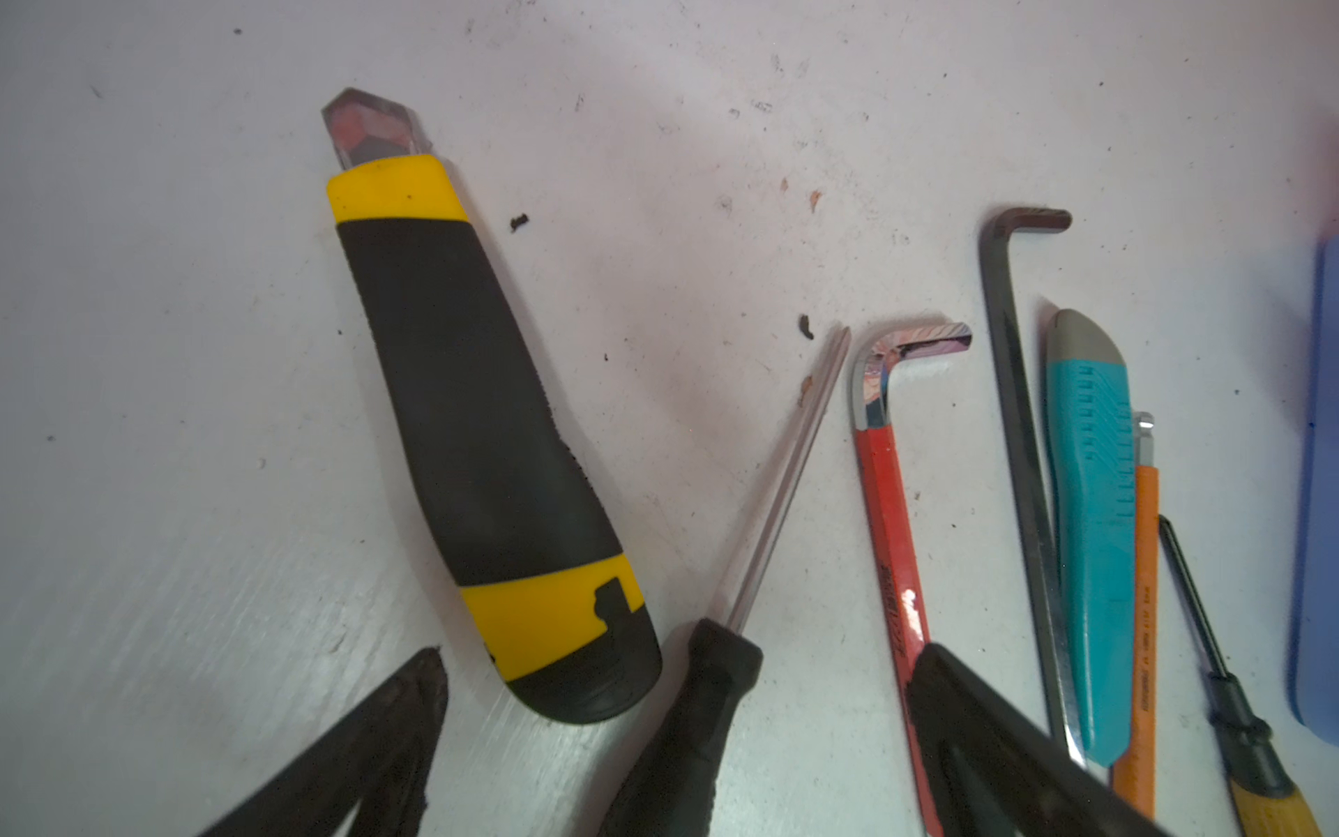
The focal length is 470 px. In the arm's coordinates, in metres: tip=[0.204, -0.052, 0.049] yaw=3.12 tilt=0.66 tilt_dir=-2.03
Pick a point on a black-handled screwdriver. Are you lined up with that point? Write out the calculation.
Black-handled screwdriver: pixel (699, 709)
Where the gripper would land if it went straight down: (637, 638)
Error right in the image ≈ 0.016 m
Error up in the image ≈ -0.019 m
Image right, in the arm's axes = (cos(yaw), sin(yaw)) = (cos(3.12), sin(3.12)) = (-1.000, 0.022)
Image up, in the arm's axes = (-sin(yaw), cos(yaw)) = (-0.022, -1.000)
Move = error right × image right + error up × image up = 0.016 × (-1.000, 0.022) + (-0.019) × (-0.022, -1.000) = (-0.016, 0.019) m
New position = tip + move = (0.204, -0.052) + (-0.016, 0.019) = (0.188, -0.033) m
Distance to move = √((-0.016)² + 0.019²) = 0.025 m
Lined up (within 0.02 m)? 0.025 ≥ 0.02, so no
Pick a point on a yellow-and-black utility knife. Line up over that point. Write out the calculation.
Yellow-and-black utility knife: pixel (478, 434)
Where the gripper would land if it went straight down: (637, 638)
Error right in the image ≈ -0.039 m
Error up in the image ≈ 0.047 m
Image right, in the arm's axes = (cos(yaw), sin(yaw)) = (cos(3.12), sin(3.12)) = (-1.000, 0.022)
Image up, in the arm's axes = (-sin(yaw), cos(yaw)) = (-0.022, -1.000)
Move = error right × image right + error up × image up = -0.039 × (-1.000, 0.022) + 0.047 × (-0.022, -1.000) = (0.038, -0.048) m
New position = tip + move = (0.204, -0.052) + (0.038, -0.048) = (0.242, -0.100) m
Distance to move = √(0.038² + (-0.048)²) = 0.061 m
Lined up to begin with (within 0.02 m)? 0.061 ≥ 0.02, so no
